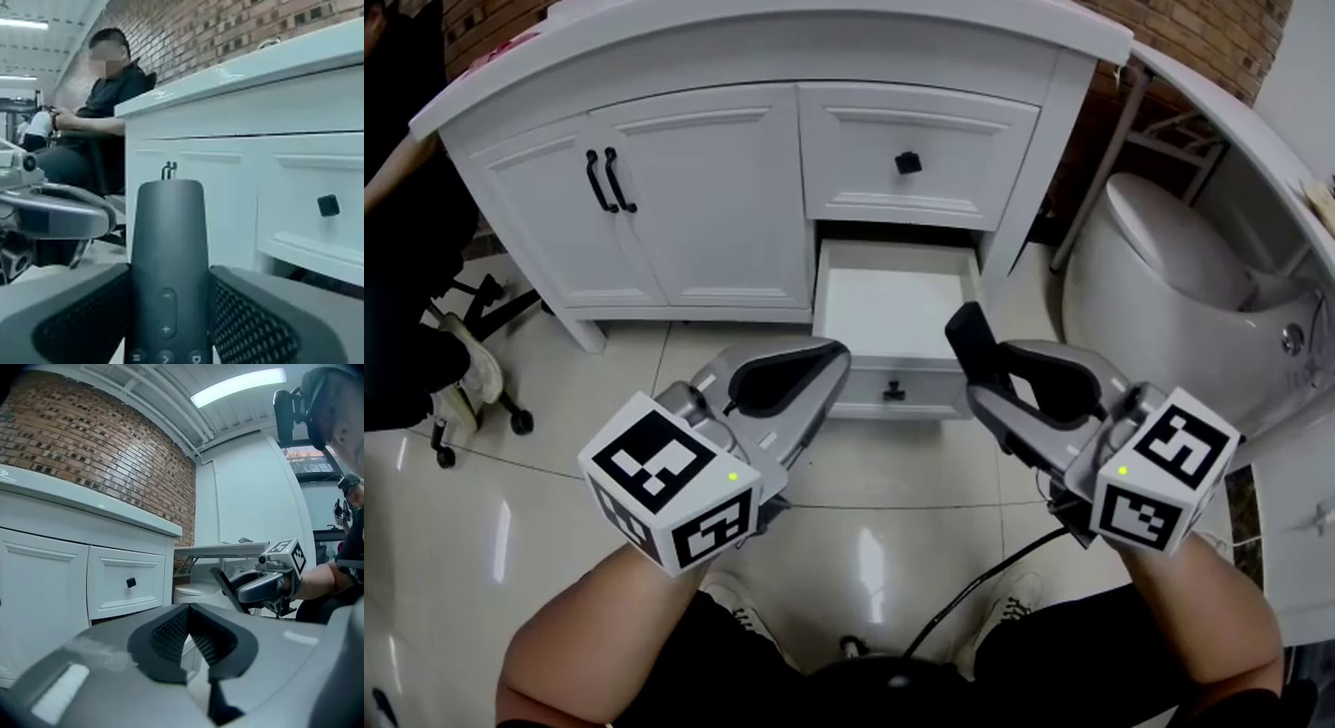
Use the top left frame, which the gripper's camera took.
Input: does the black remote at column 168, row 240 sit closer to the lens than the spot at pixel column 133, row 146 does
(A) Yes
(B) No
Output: (A) Yes
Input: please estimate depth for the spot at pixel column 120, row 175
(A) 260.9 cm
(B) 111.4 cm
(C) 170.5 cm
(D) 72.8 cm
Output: (B) 111.4 cm
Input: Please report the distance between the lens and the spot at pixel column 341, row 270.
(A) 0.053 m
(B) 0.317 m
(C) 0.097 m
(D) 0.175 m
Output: (B) 0.317 m
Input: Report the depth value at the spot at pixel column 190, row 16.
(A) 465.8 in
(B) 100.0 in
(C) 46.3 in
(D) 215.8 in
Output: (C) 46.3 in
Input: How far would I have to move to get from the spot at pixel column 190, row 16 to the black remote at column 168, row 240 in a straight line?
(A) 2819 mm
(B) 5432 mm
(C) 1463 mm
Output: (C) 1463 mm
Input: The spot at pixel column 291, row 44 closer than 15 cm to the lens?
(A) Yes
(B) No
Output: (B) No
